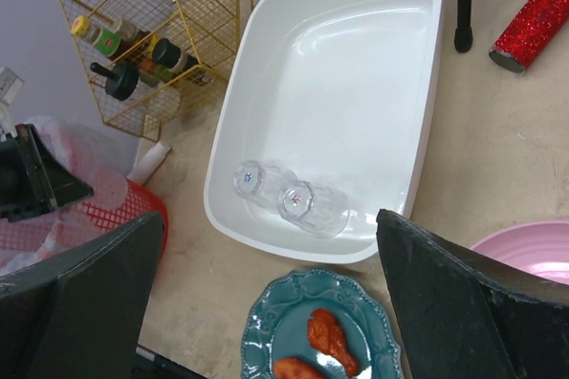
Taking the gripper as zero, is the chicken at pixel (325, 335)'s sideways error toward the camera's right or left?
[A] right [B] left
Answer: [A]
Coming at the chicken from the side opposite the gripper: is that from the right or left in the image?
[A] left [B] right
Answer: [B]
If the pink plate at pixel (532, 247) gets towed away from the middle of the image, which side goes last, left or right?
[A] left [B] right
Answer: [A]
